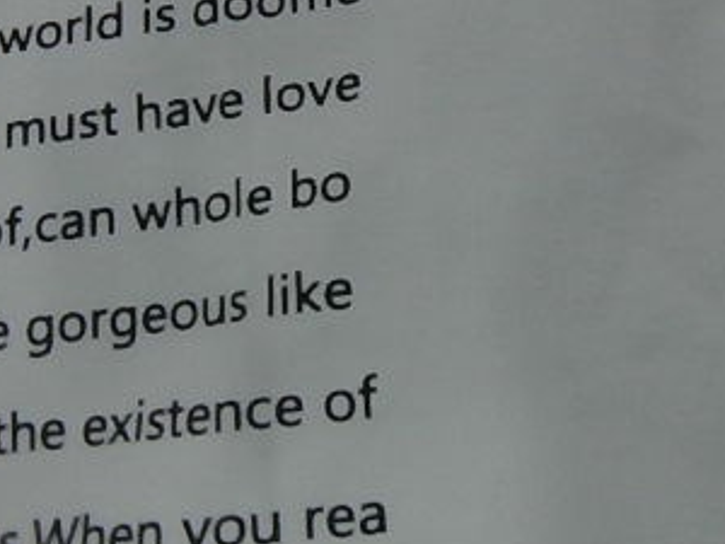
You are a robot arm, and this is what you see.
Query: What's the depth of the spot at pixel (235, 192) in this frame? [m] Tell me briefly.
Result: Somewhere near 0.245 metres.
Query: Depth to the spot at pixel (518, 139), please. [m] Tell me briefly.
Result: 0.231 metres.
Query: Does the spot at pixel (163, 218) fall at a range of less than 0.5 metres from the camera?
Result: Yes.
Query: Estimate, in the real 3D scene, the distance from the spot at pixel (235, 192) to the spot at pixel (206, 409). [m] Answer in a sentence.
Result: They're about 0.046 metres apart.
Query: Depth of the spot at pixel (421, 426) from the viewer? [m] Tell me briefly.
Result: Maybe 0.229 metres.
Query: Measure how far the spot at pixel (421, 426) and the spot at pixel (518, 139) are from each other. [m] Tell me briefly.
Result: Roughly 0.062 metres.
